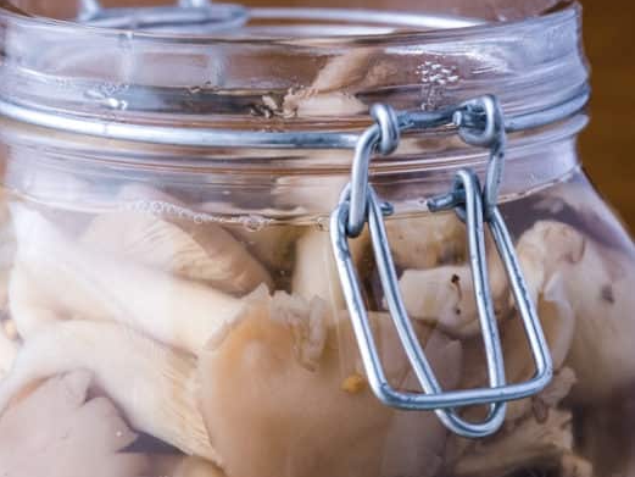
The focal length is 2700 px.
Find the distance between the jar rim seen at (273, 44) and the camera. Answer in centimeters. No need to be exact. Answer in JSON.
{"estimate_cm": 42}
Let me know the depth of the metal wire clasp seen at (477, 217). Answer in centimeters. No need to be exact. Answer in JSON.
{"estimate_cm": 43}
